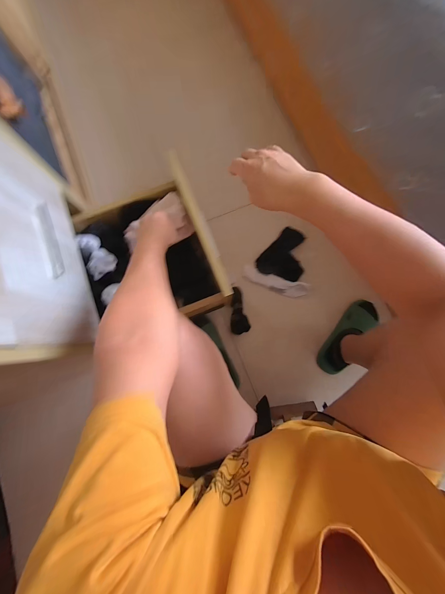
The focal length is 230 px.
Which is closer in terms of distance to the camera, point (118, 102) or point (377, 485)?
point (377, 485)

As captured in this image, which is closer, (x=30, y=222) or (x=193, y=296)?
(x=30, y=222)

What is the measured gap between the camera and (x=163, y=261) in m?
0.38

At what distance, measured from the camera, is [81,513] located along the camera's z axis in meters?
0.15

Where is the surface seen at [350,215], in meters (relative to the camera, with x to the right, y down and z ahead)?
(0.140, -0.089, 0.252)

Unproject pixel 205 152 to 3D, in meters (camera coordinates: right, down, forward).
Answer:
(-0.057, -0.493, 0.786)

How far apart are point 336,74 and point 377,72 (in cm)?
11.9

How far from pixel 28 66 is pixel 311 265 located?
1.11 m

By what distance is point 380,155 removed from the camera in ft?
1.80

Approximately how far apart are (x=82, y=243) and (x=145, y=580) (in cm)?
64.3

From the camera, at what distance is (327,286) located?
2.401 ft

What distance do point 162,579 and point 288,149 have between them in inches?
37.05

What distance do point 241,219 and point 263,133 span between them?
275mm

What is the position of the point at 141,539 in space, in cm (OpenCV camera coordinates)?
(-5.1, 15.4, 14.6)

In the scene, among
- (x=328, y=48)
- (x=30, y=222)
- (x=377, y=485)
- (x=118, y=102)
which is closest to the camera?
(x=377, y=485)

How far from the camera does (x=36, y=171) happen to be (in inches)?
17.10

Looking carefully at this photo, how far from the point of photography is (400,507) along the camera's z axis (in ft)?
0.59

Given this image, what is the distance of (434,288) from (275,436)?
0.803ft

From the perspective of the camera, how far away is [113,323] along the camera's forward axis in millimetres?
259

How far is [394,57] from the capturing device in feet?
1.56

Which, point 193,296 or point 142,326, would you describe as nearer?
point 142,326

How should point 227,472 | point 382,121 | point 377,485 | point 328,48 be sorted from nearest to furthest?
point 377,485 < point 227,472 < point 382,121 < point 328,48

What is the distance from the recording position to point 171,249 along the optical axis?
58.3 centimetres
